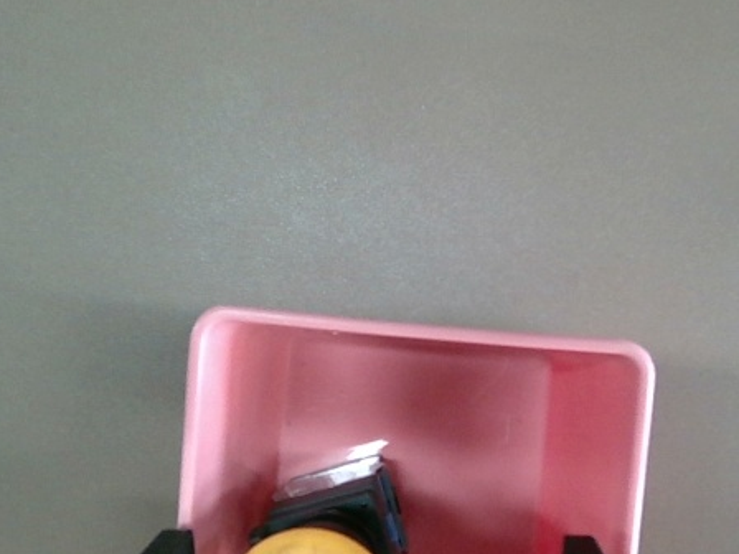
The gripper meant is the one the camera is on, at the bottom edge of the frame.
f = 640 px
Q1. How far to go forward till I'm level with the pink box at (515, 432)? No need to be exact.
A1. 6cm.

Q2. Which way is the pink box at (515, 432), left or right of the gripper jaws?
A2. Right.

